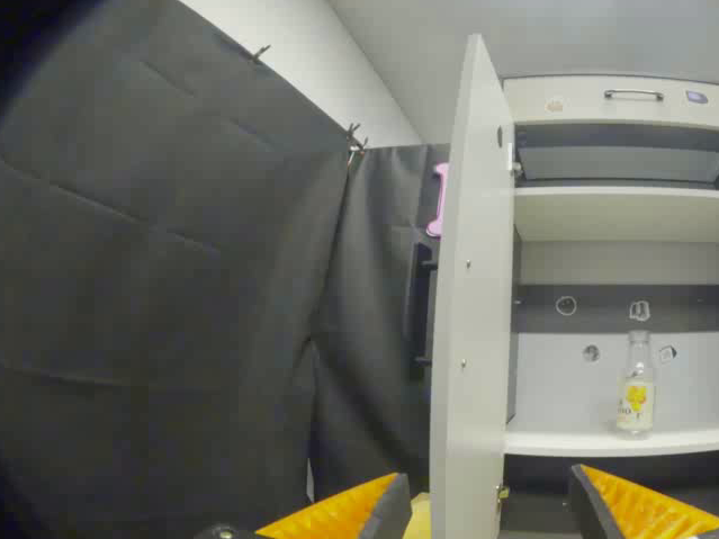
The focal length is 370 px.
In the real scene, the spot at pixel (230, 191) and the white cabinet at (638, 214) are separated by 99.7 cm, point to point.
The camera sees the spot at pixel (549, 524) at a depth of 42.9 cm.
From where the picture was taken, the white cabinet at (638, 214) is about 51.3 cm away.
